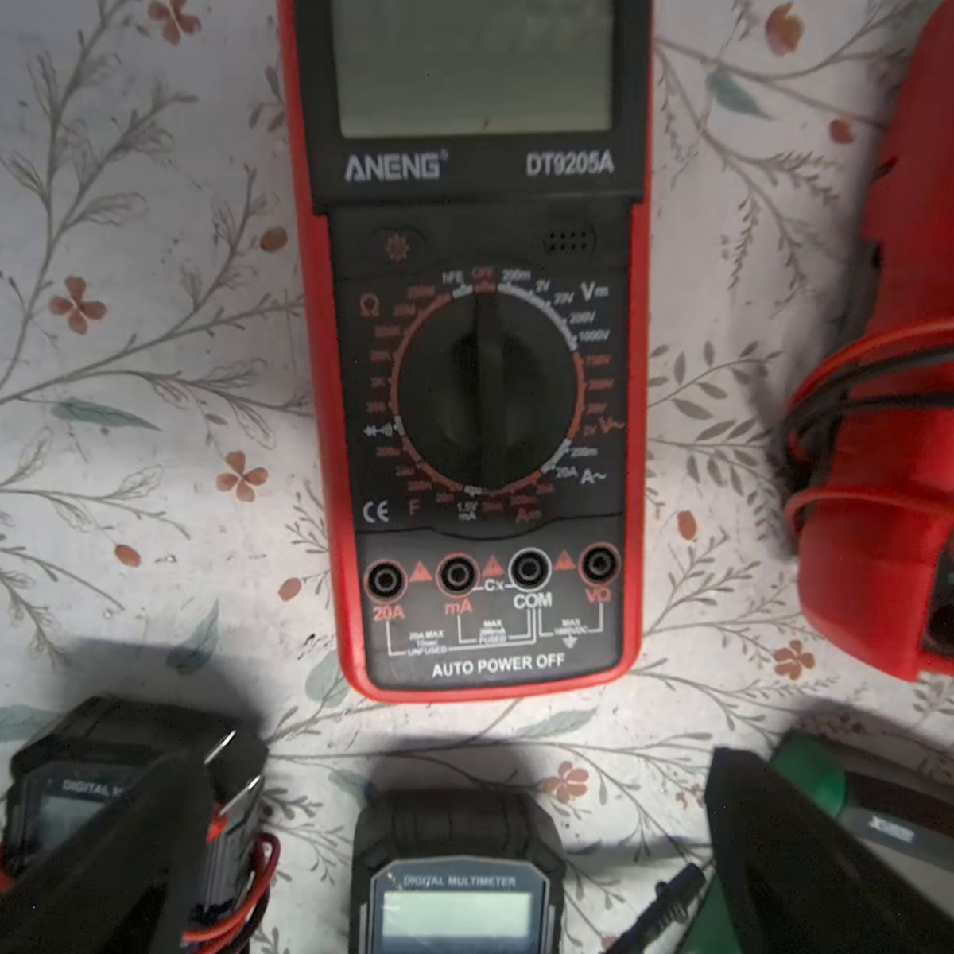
How far forward of the tool tip is the small black meter at (455, 875), along the tool axis?
Answer:
Roughly 28mm
What is the two-direction offset between the gripper axis and the red-cased black-faced multimeter at (481, 354)?
Answer:
8mm to the right / 54mm up
What's the left-right and up-down distance between where the gripper is pointing and the small black meter at (455, 875)?
Answer:
2mm to the right / 81mm down
what's the forward distance to the red-cased black-faced multimeter at (481, 354) from the fingertips along the approach axis
Answer:
Roughly 65mm
